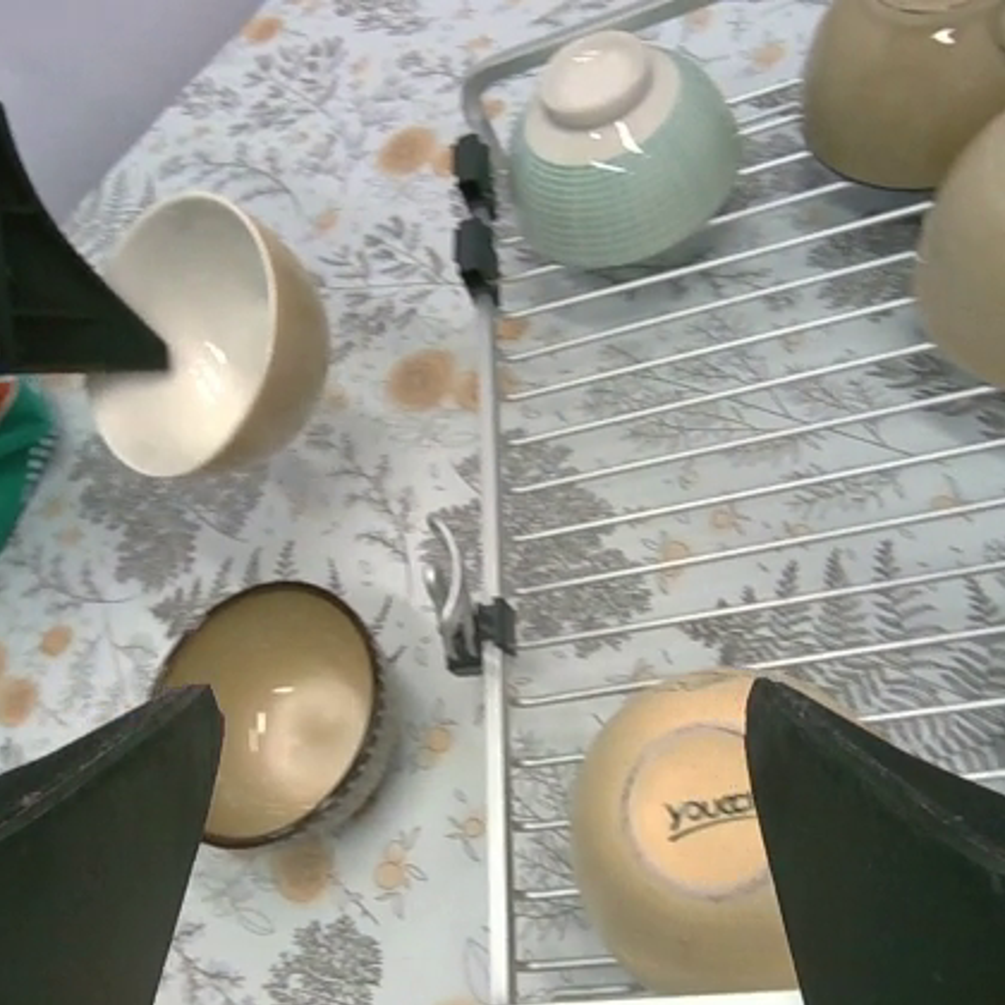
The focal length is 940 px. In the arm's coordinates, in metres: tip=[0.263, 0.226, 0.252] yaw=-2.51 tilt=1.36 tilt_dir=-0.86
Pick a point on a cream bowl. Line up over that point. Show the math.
Cream bowl: pixel (671, 872)
Going straight down, the gripper lands at: (652, 858)
Error right in the image ~ 0.005 m
Error up in the image ~ -0.004 m
Image right, in the arm's axes = (cos(yaw), sin(yaw)) = (cos(-2.51), sin(-2.51)) = (-0.807, -0.590)
Image up, in the arm's axes = (-sin(yaw), cos(yaw)) = (0.590, -0.807)
Move = error right * image right + error up * image up = 0.005 * (-0.807, -0.590) + (-0.004) * (0.590, -0.807) = (-0.006, 0.000) m
New position = tip + move = (0.263, 0.226) + (-0.006, 0.000) = (0.257, 0.226) m
Length of the move = sqrt((-0.006)**2 + 0.000**2) = 0.006 m
Lined up already (within 0.02 m)? 0.006 < 0.02, so yes
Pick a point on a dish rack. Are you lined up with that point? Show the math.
Dish rack: pixel (740, 472)
Going straight down, the gripper lands at: (652, 858)
Error right in the image ~ 0.032 m
Error up in the image ~ 0.182 m
Image right, in the arm's axes = (cos(yaw), sin(yaw)) = (cos(-2.51), sin(-2.51)) = (-0.807, -0.590)
Image up, in the arm's axes = (-sin(yaw), cos(yaw)) = (0.590, -0.807)
Move = error right * image right + error up * image up = 0.032 * (-0.807, -0.590) + 0.182 * (0.590, -0.807) = (0.082, -0.166) m
New position = tip + move = (0.263, 0.226) + (0.082, -0.166) = (0.345, 0.060) m
Length of the move = sqrt(0.082**2 + (-0.166)**2) = 0.185 m
Lined up (within 0.02 m)? 0.185 >= 0.02, so no
